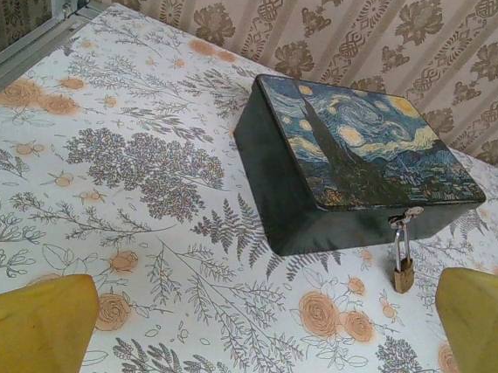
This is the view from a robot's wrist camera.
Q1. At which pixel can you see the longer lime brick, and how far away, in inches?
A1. not in this picture

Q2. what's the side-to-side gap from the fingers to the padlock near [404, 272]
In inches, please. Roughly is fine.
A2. right by 6 inches

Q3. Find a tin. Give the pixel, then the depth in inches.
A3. [353, 155], 13 inches

